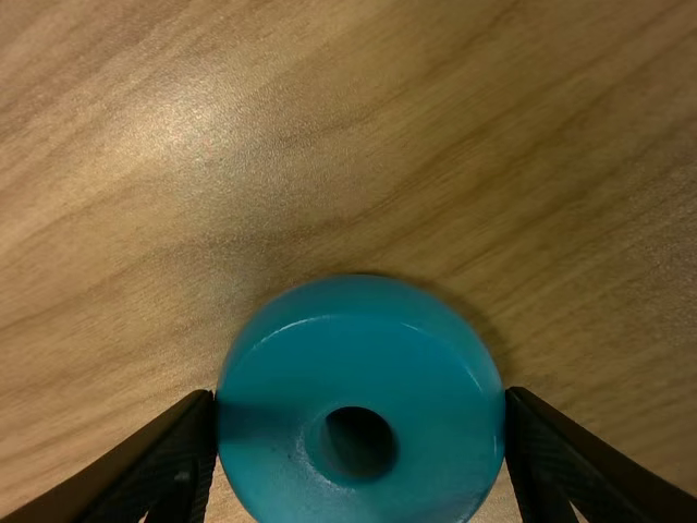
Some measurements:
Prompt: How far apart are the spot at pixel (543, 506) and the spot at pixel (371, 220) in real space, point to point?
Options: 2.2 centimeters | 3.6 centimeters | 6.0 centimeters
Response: 6.0 centimeters

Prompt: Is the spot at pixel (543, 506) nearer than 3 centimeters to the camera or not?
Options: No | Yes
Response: No

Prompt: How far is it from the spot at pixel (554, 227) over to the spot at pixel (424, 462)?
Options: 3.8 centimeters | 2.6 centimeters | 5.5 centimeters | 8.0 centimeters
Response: 5.5 centimeters

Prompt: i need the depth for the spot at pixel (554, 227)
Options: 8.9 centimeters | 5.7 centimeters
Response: 8.9 centimeters

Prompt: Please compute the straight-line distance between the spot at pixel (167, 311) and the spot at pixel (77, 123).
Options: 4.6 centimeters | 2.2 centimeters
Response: 4.6 centimeters

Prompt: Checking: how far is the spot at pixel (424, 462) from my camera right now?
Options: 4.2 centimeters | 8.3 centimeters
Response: 8.3 centimeters

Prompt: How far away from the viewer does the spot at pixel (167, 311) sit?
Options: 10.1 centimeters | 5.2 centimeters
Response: 10.1 centimeters

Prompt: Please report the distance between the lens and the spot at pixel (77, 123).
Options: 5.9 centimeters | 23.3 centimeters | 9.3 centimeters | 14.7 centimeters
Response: 9.3 centimeters

